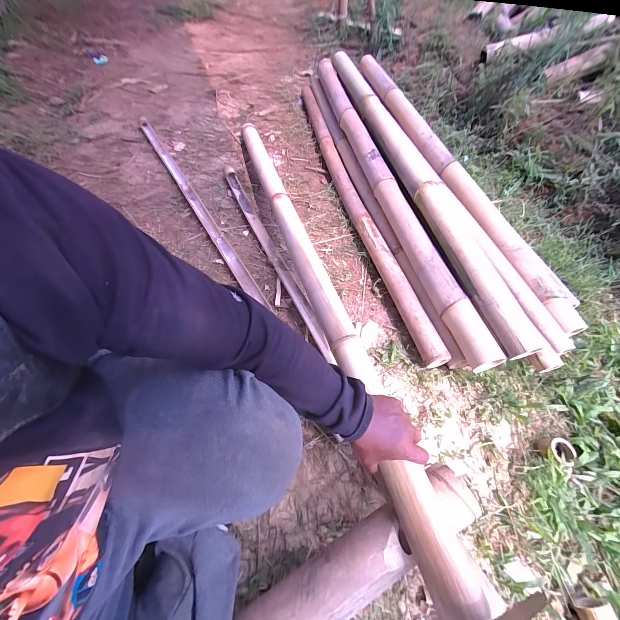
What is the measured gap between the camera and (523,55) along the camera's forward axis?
4.067ft

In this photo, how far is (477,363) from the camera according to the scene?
59.7 centimetres

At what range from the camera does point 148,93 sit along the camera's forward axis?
5.190 ft

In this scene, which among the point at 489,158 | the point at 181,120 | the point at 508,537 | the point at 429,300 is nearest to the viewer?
the point at 508,537

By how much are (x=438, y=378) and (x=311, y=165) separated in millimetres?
1002

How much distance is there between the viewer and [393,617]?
46.6cm

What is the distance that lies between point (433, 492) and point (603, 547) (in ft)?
1.36

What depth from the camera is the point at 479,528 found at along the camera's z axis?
0.53 meters

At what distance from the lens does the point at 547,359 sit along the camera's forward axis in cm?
60.7

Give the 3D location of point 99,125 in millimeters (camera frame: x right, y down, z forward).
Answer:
(-1025, -899, 1371)

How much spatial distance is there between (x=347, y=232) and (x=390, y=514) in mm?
796

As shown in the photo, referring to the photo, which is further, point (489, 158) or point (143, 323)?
point (489, 158)

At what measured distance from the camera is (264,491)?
24.7 centimetres

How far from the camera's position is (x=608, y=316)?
31.09 inches

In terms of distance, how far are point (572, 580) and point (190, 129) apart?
1.94 m

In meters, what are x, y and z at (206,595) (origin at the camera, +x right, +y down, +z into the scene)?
(-0.141, 0.389, 0.383)

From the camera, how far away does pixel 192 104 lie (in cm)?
149.1

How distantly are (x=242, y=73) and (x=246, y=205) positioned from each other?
4.495 ft

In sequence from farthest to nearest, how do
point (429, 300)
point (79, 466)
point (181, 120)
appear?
point (181, 120) > point (429, 300) > point (79, 466)

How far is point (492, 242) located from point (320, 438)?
71.7 centimetres

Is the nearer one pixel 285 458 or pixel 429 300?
pixel 285 458

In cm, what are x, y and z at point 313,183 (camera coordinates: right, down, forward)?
(1.3, -52.0, 116.0)

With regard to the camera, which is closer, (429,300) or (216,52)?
(429,300)
